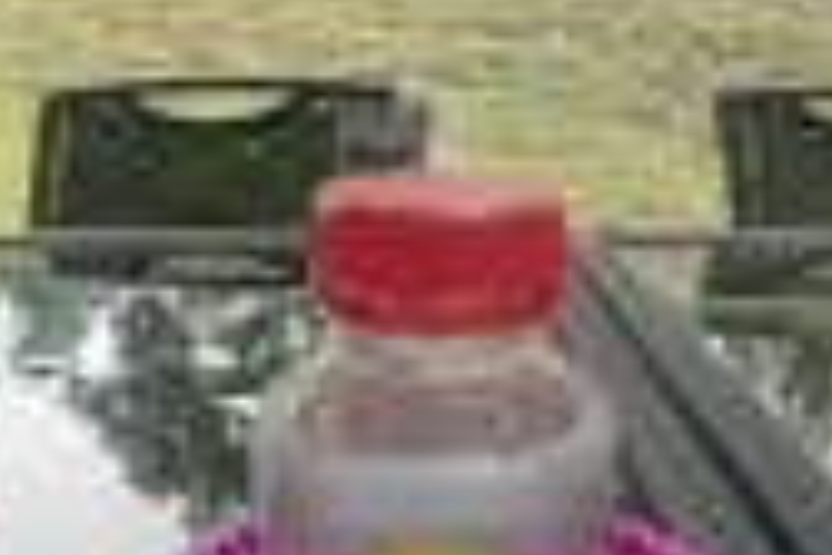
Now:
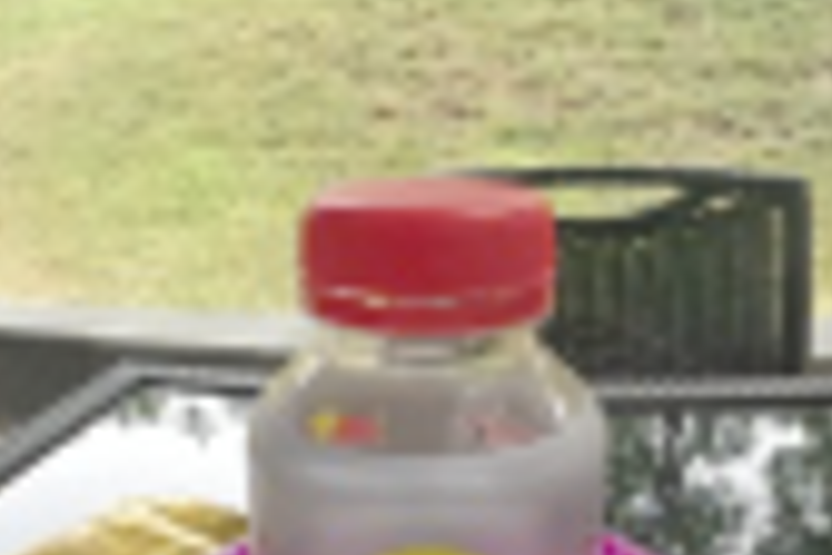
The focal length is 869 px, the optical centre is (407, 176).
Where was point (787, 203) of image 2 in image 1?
[378, 107]
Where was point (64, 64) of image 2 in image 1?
out of view
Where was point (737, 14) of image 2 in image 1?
out of view
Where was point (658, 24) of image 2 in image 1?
out of view
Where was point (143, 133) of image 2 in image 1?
out of view
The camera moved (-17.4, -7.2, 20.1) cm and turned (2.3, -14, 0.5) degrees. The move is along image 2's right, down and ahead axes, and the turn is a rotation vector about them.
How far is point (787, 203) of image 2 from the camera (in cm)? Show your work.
Same point in image 1: (378, 107)
Lens distortion: too large to triangulate
Estimated depth ≈ 84.7 cm
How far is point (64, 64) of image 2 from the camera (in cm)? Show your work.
Same point in image 1: out of view, so can't triangulate
Estimated depth ≈ 423.5 cm
